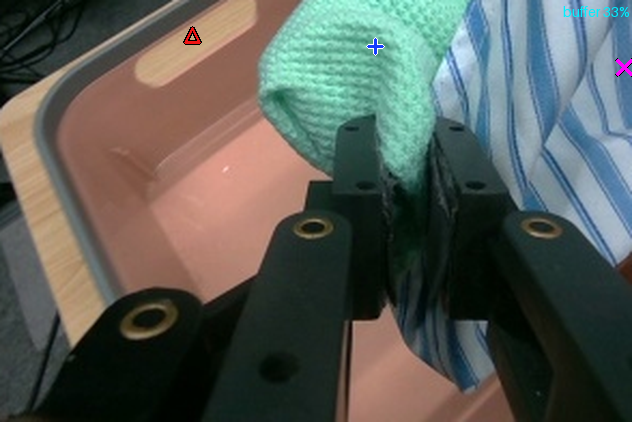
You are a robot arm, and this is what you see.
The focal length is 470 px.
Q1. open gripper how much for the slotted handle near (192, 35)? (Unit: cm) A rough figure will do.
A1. 2

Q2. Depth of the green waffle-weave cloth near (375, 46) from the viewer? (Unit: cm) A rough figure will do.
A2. 9

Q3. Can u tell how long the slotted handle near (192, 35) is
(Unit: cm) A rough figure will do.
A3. 8

